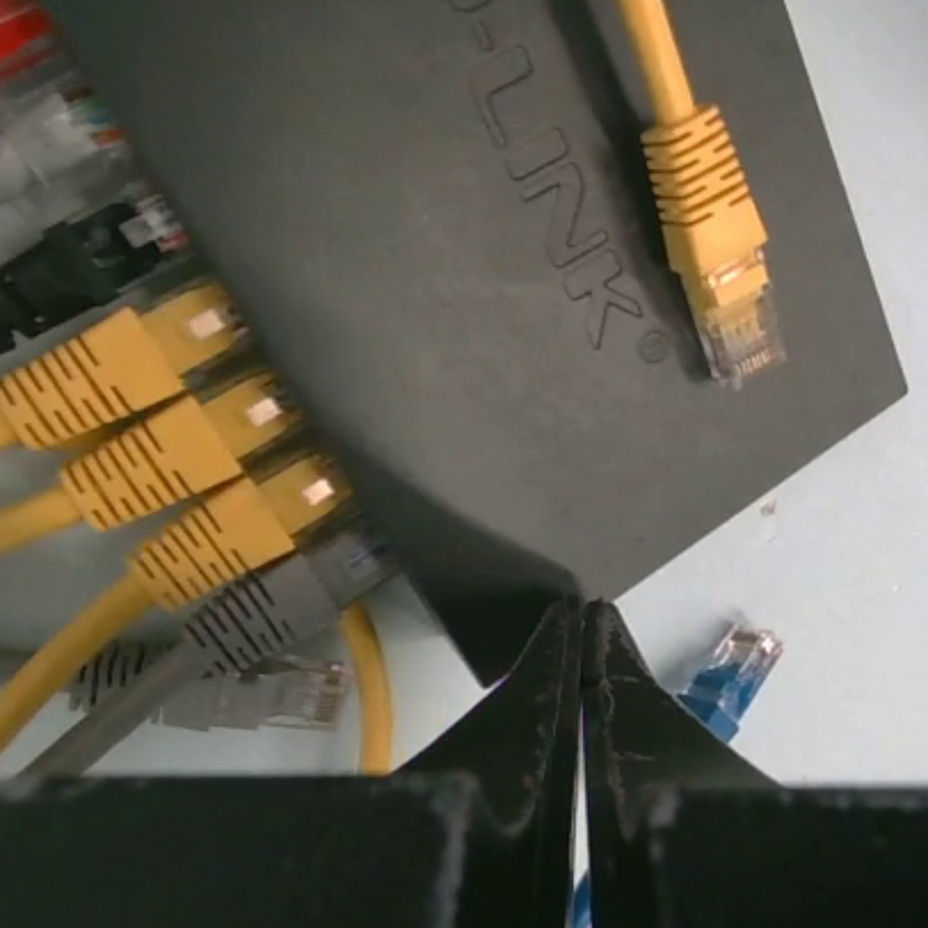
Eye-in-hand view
The span of the loose yellow plug near x=709, y=220 from edge to edge is 0.015 meters.
The Euclidean distance from the loose blue plug near x=732, y=664 to the black plug near x=83, y=275 measures 0.144 meters.
The black plug near x=83, y=275 is at a depth of 0.119 meters.
Measured in 3D, the distance from the loose yellow plug near x=709, y=220 to the loose grey plug near x=248, y=705 is 0.112 meters.
